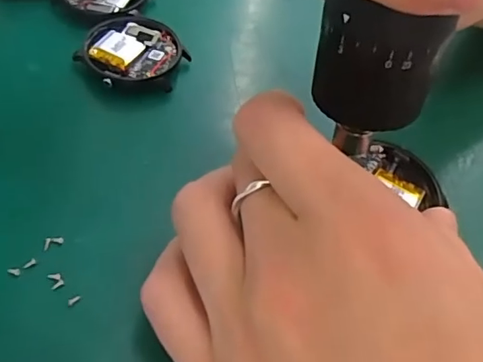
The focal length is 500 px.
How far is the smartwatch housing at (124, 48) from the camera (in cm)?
23.6
